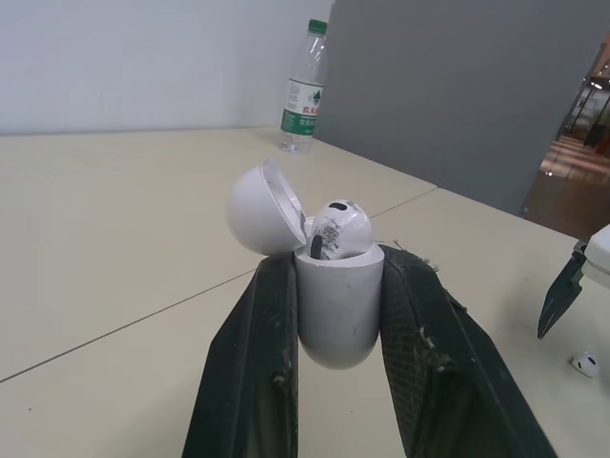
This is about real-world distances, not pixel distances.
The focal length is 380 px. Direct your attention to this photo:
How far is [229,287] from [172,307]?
0.160ft

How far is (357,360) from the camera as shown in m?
0.084

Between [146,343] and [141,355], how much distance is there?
10 mm

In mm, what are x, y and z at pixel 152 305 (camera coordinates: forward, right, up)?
(265, -108, -54)

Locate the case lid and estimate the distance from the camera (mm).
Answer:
(262,207), 80 mm

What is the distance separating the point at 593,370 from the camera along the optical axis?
29.3cm

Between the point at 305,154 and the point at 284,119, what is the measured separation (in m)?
0.075

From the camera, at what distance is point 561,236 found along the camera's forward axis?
1.921 feet

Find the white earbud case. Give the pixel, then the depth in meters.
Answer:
(336, 301), 0.078 meters

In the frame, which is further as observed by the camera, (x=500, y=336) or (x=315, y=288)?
(x=500, y=336)

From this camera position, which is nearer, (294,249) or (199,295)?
(294,249)

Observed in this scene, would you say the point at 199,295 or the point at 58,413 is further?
the point at 199,295

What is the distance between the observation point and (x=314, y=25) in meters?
0.631

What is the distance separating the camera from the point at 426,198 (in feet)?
2.055

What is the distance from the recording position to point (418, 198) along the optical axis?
2.027ft

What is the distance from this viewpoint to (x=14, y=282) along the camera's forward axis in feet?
0.846

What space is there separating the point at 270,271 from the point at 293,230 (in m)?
0.010

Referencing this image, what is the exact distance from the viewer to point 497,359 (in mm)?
62

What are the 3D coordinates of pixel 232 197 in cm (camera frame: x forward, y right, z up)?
(8.3, -1.6, 0.7)
